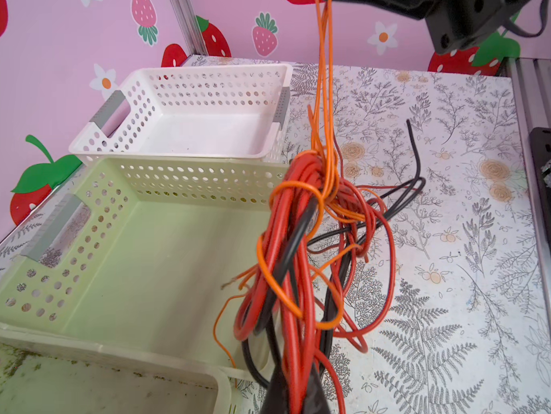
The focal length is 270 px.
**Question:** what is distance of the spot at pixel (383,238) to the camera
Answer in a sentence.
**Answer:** From where the picture was taken, the spot at pixel (383,238) is about 333 millimetres away.

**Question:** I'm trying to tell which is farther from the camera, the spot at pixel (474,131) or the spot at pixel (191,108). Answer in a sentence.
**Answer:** As for the spot at pixel (474,131) and the spot at pixel (191,108), the farther away is the spot at pixel (191,108).

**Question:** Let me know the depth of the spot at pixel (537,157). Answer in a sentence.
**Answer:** In this image, the depth of the spot at pixel (537,157) is roughly 355 millimetres.

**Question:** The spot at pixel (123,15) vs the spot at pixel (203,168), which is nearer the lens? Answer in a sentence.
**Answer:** Comparing the spot at pixel (123,15) and the spot at pixel (203,168), the smaller distance from the camera belongs to the spot at pixel (203,168).

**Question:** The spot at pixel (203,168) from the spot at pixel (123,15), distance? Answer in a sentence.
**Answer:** The segment joining the spot at pixel (203,168) and the spot at pixel (123,15) has a length of 446 millimetres.

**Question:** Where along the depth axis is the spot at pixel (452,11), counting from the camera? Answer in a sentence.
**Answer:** The camera's distance to the spot at pixel (452,11) comes out to 159 millimetres.

